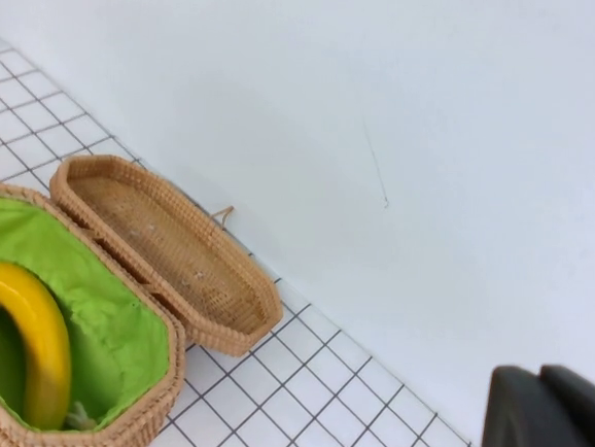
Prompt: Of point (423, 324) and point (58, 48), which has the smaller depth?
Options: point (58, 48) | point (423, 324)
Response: point (423, 324)

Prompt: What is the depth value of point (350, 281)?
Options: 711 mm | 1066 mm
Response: 711 mm

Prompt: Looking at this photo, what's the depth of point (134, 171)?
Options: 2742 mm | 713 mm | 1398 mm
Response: 713 mm

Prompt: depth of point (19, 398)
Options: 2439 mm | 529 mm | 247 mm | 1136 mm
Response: 529 mm

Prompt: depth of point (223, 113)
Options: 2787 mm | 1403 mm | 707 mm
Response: 707 mm

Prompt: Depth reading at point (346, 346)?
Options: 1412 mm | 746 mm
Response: 746 mm

